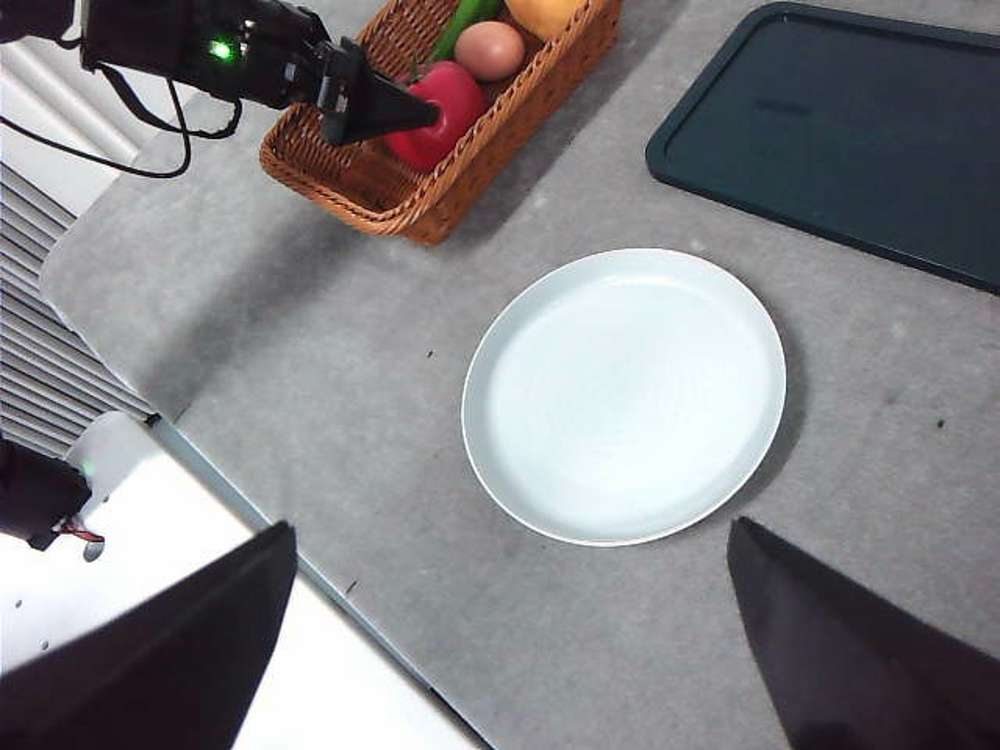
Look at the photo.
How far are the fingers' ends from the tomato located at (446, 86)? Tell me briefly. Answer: 437 mm from the fingertips.
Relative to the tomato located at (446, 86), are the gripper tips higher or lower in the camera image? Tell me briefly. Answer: The gripper tips are lower in the camera image.
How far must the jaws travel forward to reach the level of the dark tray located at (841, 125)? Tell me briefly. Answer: Approx. 360 mm.
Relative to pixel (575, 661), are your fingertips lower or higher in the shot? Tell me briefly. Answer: The fingertips are higher in the shot.
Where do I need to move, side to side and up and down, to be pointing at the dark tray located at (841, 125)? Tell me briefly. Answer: The offset is 204 mm right and 56 mm up.
